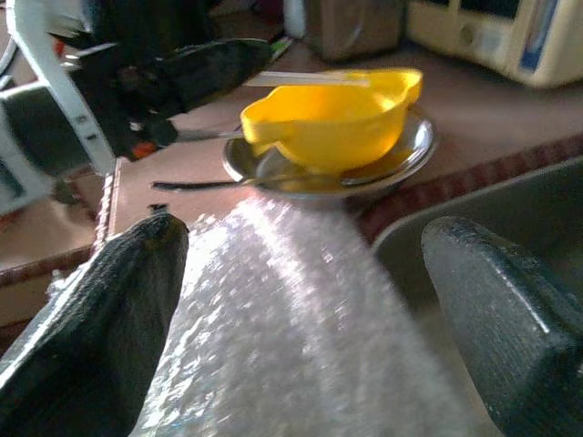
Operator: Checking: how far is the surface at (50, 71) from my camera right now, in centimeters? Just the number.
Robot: 17.0
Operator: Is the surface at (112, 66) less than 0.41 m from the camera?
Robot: Yes.
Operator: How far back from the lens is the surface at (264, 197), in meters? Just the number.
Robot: 0.251
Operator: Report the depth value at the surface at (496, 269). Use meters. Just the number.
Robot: 0.069
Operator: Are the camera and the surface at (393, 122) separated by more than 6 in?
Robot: Yes.
